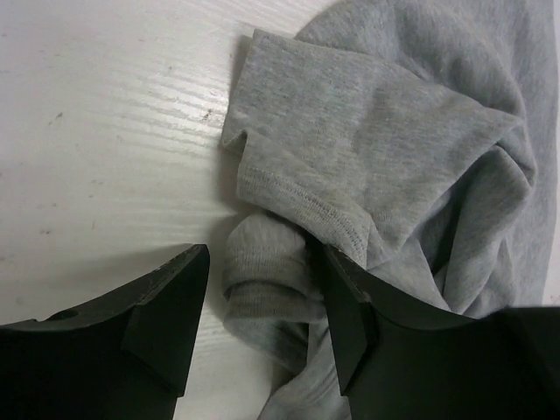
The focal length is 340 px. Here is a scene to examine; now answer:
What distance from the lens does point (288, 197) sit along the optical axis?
145mm

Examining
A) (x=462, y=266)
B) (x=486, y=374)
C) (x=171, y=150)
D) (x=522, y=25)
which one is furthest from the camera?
(x=522, y=25)

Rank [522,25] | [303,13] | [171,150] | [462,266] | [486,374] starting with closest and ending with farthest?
[486,374] → [171,150] → [303,13] → [462,266] → [522,25]

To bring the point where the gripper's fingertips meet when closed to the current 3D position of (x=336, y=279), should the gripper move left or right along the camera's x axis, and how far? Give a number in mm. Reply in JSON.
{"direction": "right", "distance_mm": 26}

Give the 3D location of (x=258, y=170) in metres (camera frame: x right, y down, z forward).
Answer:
(-0.006, -0.019, 0.144)

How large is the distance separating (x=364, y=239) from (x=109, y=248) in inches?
4.25

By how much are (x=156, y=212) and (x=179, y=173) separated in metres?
0.019

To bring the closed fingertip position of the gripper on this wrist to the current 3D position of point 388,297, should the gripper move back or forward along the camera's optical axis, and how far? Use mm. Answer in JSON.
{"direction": "back", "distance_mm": 64}

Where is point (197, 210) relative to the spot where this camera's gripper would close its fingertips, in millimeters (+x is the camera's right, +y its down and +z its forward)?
(-29, -19, 1)

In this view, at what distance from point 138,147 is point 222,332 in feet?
0.308

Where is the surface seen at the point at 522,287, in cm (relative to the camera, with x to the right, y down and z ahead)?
(21.9, 6.4, 29.6)

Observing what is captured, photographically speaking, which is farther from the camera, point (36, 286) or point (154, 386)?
point (36, 286)

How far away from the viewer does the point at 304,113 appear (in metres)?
0.163

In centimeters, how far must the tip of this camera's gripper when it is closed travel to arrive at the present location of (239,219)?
2.2

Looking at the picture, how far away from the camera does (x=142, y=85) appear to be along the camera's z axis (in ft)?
0.434

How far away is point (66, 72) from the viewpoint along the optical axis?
120 millimetres

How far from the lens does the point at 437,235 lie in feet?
0.718

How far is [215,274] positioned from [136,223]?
4.3cm

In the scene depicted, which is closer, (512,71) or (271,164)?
(271,164)

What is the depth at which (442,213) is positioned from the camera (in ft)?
0.704

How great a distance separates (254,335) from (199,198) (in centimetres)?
7.5

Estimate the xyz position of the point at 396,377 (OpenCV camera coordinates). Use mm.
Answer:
(23, 30, 62)

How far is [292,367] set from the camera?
18.2cm

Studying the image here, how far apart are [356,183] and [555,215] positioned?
0.817 ft

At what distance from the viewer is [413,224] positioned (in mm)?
176

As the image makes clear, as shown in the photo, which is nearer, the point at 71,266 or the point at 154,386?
the point at 154,386

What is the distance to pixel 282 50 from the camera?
152 millimetres
